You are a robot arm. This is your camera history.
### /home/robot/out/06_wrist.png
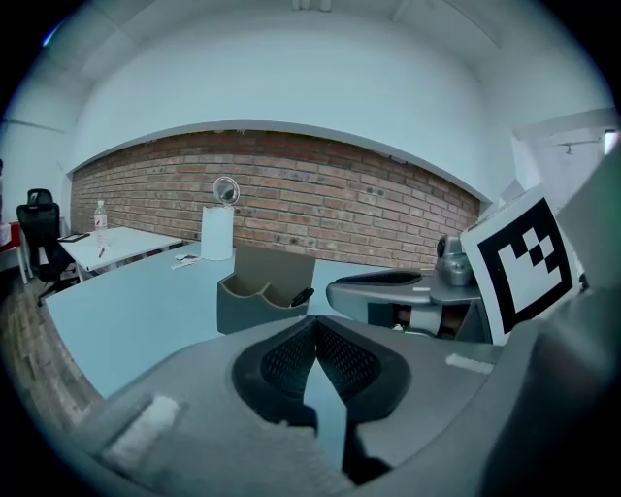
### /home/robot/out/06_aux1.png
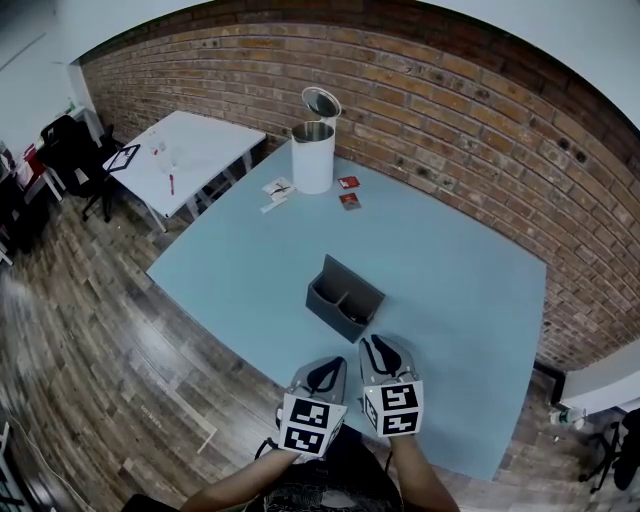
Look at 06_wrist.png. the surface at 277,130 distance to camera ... 24 in
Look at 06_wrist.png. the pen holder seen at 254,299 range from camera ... 8 in
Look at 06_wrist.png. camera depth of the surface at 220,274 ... 17 in
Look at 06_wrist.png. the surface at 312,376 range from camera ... 7 in
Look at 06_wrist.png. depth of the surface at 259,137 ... 26 in
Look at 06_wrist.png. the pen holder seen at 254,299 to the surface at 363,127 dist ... 32 in
